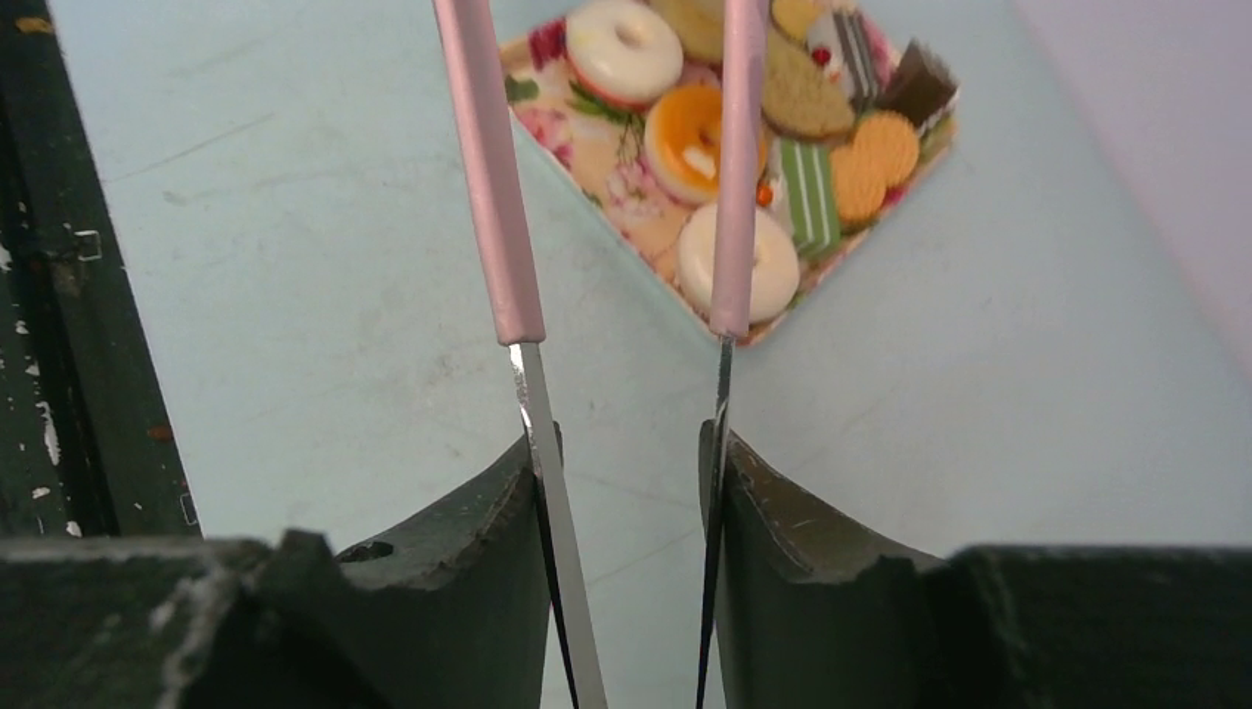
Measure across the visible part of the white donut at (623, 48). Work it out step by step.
Physical span ≈ 6.7 cm
Edges: (566, 54), (682, 54)
Span in pixels = 682 − 566 = 116 px
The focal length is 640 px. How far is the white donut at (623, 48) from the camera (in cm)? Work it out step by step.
Distance = focal length × physical span / span in pixels = 640 × 6.7 / 116 = 37.0 cm
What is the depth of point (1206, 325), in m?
0.52
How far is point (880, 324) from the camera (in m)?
0.40
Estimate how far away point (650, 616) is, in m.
0.29
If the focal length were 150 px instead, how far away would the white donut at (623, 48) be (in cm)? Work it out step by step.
Distance = focal length × physical span / span in pixels = 150 × 6.7 / 116 = 8.7 cm
